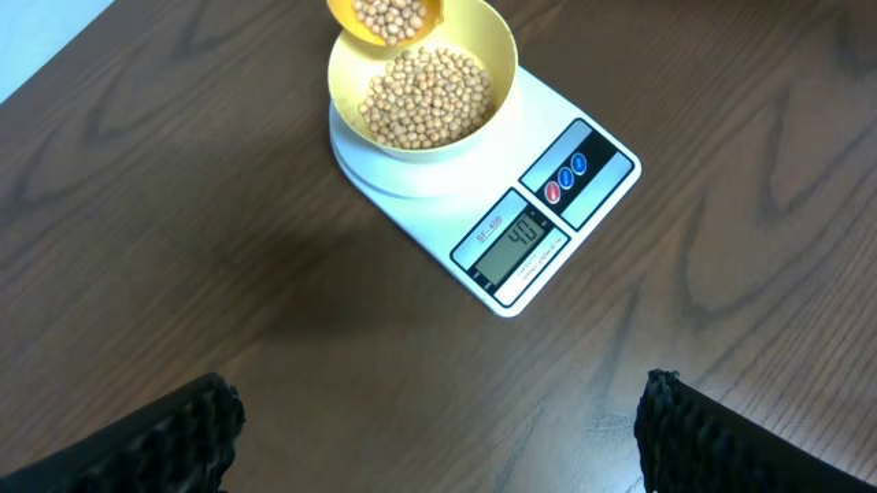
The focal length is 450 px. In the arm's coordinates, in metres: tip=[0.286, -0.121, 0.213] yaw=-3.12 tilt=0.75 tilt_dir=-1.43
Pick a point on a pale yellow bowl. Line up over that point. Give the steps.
Pale yellow bowl: pixel (473, 32)
Going straight down, the gripper lands at: (474, 387)
Error right in the picture ~ 0.004 m
Error up in the picture ~ 0.234 m
Picture right, in the arm's axes = (cos(yaw), sin(yaw)) = (cos(-3.12), sin(-3.12)) = (-1.000, -0.022)
Picture up, in the arm's axes = (-sin(yaw), cos(yaw)) = (0.022, -1.000)
Move = error right * picture right + error up * picture up = 0.004 * (-1.000, -0.022) + 0.234 * (0.022, -1.000) = (0.001, -0.234) m
Target = tip + move = (0.286, -0.121) + (0.001, -0.234) = (0.287, -0.355) m
Length of the move = sqrt(0.001**2 + (-0.234)**2) = 0.234 m
Already lined up (within 0.02 m)? 0.234 >= 0.02, so no
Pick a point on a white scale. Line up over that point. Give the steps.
White scale: pixel (500, 207)
Going straight down, the gripper lands at: (474, 387)
Error right in the picture ~ 0.021 m
Error up in the picture ~ 0.122 m
Picture right, in the arm's axes = (cos(yaw), sin(yaw)) = (cos(-3.12), sin(-3.12)) = (-1.000, -0.022)
Picture up, in the arm's axes = (-sin(yaw), cos(yaw)) = (0.022, -1.000)
Move = error right * picture right + error up * picture up = 0.021 * (-1.000, -0.022) + 0.122 * (0.022, -1.000) = (-0.018, -0.122) m
Target = tip + move = (0.286, -0.121) + (-0.018, -0.122) = (0.268, -0.243) m
Length of the move = sqrt((-0.018)**2 + (-0.122)**2) = 0.123 m
Already lined up (within 0.02 m)? 0.123 >= 0.02, so no
